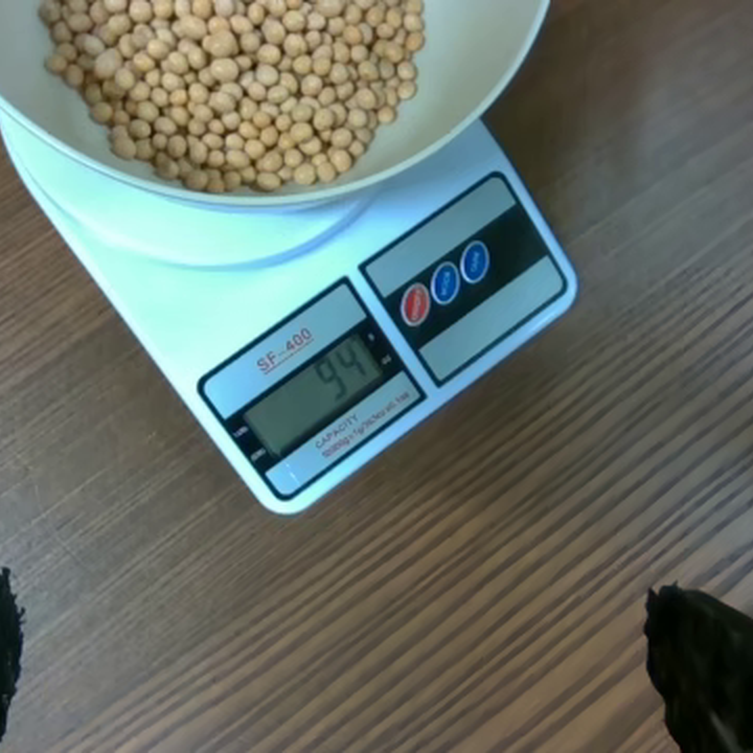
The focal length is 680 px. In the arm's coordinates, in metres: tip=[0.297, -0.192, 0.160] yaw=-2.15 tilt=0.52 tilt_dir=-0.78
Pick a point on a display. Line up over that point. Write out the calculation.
Display: pixel (341, 373)
Spot straight below the gripper: (298, 489)
Offset right in the picture ≈ 0.016 m
Offset up in the picture ≈ 0.044 m
Picture right, in the arm's axes = (cos(yaw), sin(yaw)) = (cos(-2.15), sin(-2.15)) = (-0.547, -0.837)
Picture up, in the arm's axes = (-sin(yaw), cos(yaw)) = (0.837, -0.547)
Move = offset right × picture right + offset up × picture up = 0.016 × (-0.547, -0.837) + 0.044 × (0.837, -0.547) = (0.028, -0.037) m
Target = tip + move = (0.297, -0.192) + (0.028, -0.037) = (0.325, -0.229) m
Distance to move = √(0.028² + (-0.037)²) = 0.046 m
Lined up to begin with (within 0.02 m)? 0.046 ≥ 0.02, so no
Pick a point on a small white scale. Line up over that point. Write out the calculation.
Small white scale: pixel (379, 291)
Spot straight below the gripper: (298, 489)
Offset right in the picture ≈ 0.028 m
Offset up in the picture ≈ 0.074 m
Picture right, in the arm's axes = (cos(yaw), sin(yaw)) = (cos(-2.15), sin(-2.15)) = (-0.547, -0.837)
Picture up, in the arm's axes = (-sin(yaw), cos(yaw)) = (0.837, -0.547)
Move = offset right × picture right + offset up × picture up = 0.028 × (-0.547, -0.837) + 0.074 × (0.837, -0.547) = (0.047, -0.064) m
Target = tip + move = (0.297, -0.192) + (0.047, -0.064) = (0.344, -0.256) m
Distance to move = √(0.047² + (-0.064)²) = 0.079 m
Lined up to begin with (within 0.02 m)? 0.079 ≥ 0.02, so no
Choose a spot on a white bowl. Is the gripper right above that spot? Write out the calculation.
White bowl: pixel (477, 30)
Spot straight below the gripper: (298, 489)
Offset right in the picture ≈ 0.051 m
Offset up in the picture ≈ 0.147 m
Picture right, in the arm's axes = (cos(yaw), sin(yaw)) = (cos(-2.15), sin(-2.15)) = (-0.547, -0.837)
Picture up, in the arm's axes = (-sin(yaw), cos(yaw)) = (0.837, -0.547)
Move = offset right × picture right + offset up × picture up = 0.051 × (-0.547, -0.837) + 0.147 × (0.837, -0.547) = (0.095, -0.123) m
Target = tip + move = (0.297, -0.192) + (0.095, -0.123) = (0.392, -0.315) m
Distance to move = √(0.095² + (-0.123)²) = 0.155 m
Lined up (within 0.02 m)? 0.155 ≥ 0.02, so no
